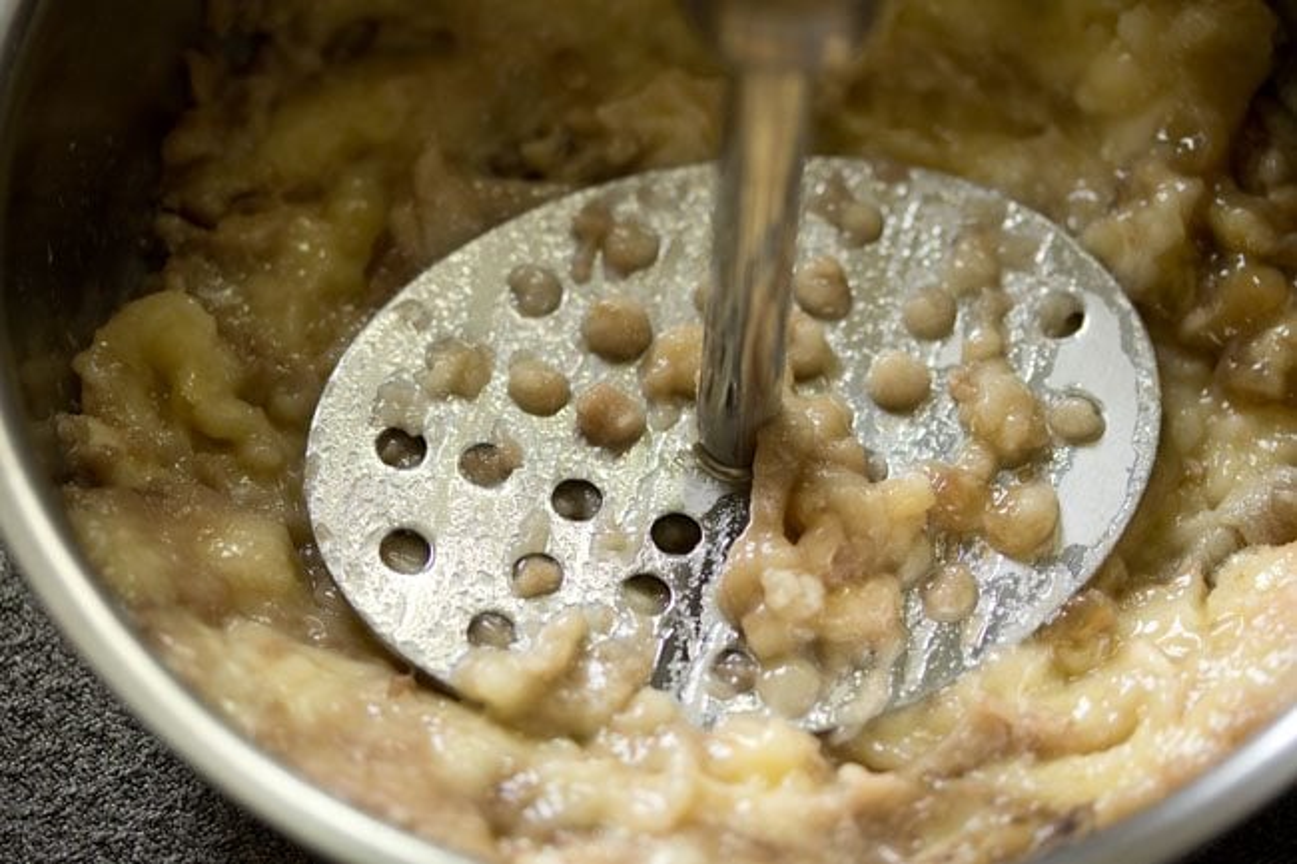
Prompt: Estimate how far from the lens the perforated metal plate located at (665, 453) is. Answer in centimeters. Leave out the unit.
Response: 31.5

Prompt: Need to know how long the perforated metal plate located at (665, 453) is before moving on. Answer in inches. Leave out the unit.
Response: 3.9

